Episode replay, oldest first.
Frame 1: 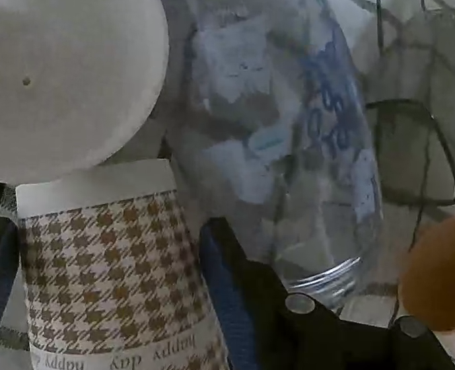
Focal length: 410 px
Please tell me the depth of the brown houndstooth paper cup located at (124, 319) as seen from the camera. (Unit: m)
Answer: 0.097 metres
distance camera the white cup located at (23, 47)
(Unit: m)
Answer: 0.080 metres
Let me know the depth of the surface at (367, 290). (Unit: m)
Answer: 0.222 metres
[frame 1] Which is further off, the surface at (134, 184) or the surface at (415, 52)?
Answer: The surface at (415, 52)
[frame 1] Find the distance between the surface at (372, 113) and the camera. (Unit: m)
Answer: 0.216 metres
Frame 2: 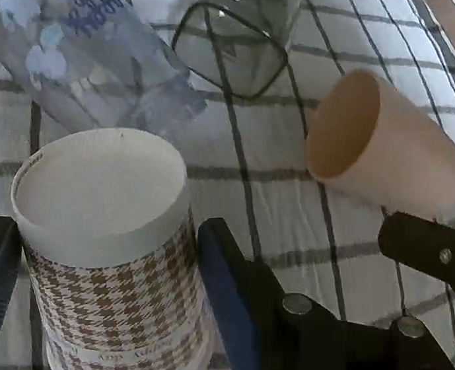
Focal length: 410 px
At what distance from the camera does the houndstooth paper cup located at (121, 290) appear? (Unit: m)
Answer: 0.099 metres
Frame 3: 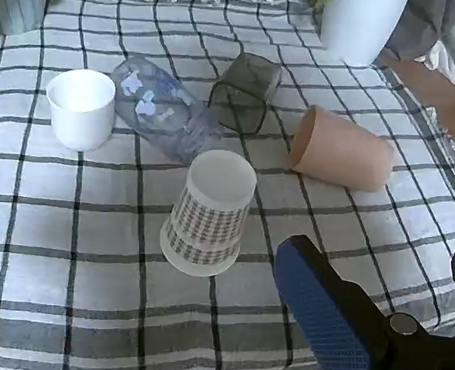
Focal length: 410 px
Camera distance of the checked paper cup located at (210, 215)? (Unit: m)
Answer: 0.296 metres
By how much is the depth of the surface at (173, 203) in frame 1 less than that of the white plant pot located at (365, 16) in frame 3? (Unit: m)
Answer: 0.453 metres
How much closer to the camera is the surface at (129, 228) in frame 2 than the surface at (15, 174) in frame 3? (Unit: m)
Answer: 0.263 metres
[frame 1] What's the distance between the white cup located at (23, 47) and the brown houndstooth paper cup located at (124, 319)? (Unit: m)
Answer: 0.071 metres
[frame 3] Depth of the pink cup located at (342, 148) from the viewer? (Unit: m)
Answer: 0.409 metres
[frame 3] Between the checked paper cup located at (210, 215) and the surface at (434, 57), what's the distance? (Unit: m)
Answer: 0.650 metres
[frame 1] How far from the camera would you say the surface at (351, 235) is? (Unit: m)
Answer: 0.125 metres
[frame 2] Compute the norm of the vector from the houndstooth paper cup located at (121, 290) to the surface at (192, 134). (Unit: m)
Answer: 0.151 metres
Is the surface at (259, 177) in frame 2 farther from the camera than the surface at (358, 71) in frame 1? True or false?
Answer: True
